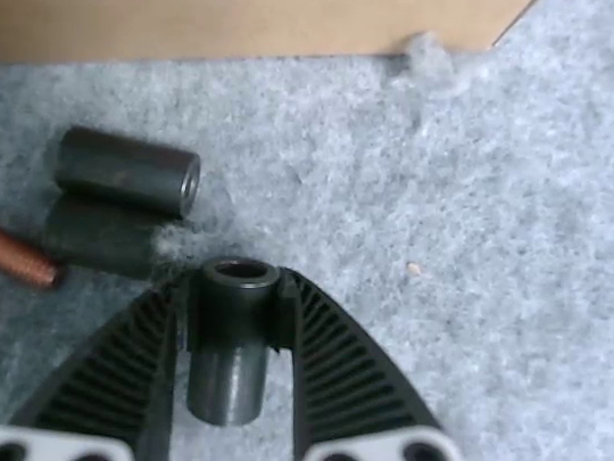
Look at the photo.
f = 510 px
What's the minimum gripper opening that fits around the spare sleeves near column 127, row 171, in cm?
Maybe 1.7 cm.

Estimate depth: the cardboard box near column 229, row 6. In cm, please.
12.1 cm from the camera.

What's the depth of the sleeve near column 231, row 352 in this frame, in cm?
Close to 11.1 cm.

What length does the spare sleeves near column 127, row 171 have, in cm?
3.5 cm or so.

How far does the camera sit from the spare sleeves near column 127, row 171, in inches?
It's 5.0 in away.

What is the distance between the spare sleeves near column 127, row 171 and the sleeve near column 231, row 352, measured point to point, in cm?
About 5.0 cm apart.

